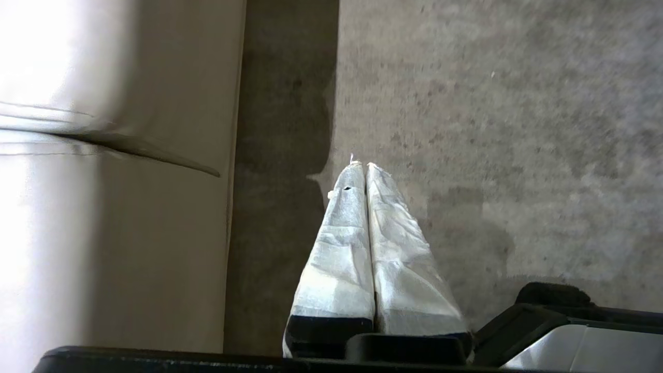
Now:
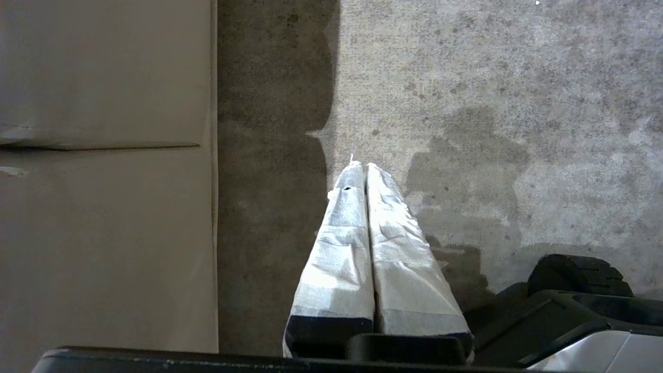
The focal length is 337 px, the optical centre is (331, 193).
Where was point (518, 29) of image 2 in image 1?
[480, 93]
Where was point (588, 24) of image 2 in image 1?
[534, 90]
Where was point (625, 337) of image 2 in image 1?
[583, 330]
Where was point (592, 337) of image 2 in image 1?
[555, 331]
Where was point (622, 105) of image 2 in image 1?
[572, 154]
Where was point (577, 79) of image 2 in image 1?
[532, 132]
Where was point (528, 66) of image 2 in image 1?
[491, 122]
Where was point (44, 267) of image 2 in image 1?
[127, 227]
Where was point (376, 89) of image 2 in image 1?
[366, 140]
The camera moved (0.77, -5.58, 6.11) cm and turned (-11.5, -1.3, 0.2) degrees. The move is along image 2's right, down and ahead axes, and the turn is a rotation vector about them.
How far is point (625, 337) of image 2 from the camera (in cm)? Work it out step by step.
In image 1: (583, 330)
Lens distortion: small
Corrected for the turn = (583, 330) rotated by (11.5, 1.3, -0.2) degrees = (580, 257)
Disparity in y = 257 - 337 = -80 px
Pixels from centre = 257 - 193 = 64 px
Depth = (focal length · move down - pixels from centre · move ahead) / disparity = (337 · (-5.58) - 64 · 6.11) / (-80) = (-1880.46 - 391.04) / (-80) = -2271.5 / (-80) = 28.4 cm
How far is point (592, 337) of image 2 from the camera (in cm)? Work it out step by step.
In image 1: (555, 331)
Lens distortion: small
Corrected for the turn = (555, 331) rotated by (11.5, 1.3, -0.2) degrees = (553, 258)
Disparity in y = 258 - 337 = -79 px
Pixels from centre = 258 - 193 = 65 px
Depth = (focal length · move down - pixels from centre · move ahead) / disparity = (337 · (-5.58) - 65 · 6.11) / (-79) = (-1880.46 - 397.15) / (-79) = -2277.61 / (-79) = 28.8 cm
